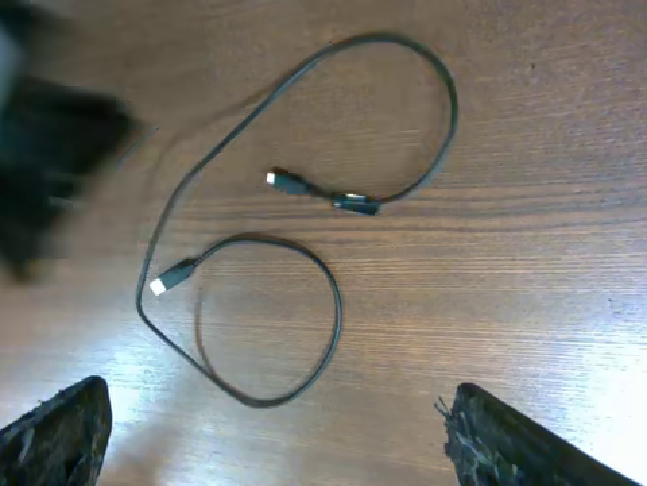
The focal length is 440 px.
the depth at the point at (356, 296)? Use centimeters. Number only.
32.6
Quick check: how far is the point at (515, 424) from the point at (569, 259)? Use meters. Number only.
0.240
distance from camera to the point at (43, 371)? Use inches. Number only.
17.4
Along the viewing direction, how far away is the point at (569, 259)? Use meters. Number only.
0.283
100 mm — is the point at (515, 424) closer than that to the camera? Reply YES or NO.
YES
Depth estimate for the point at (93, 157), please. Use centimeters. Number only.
20.3
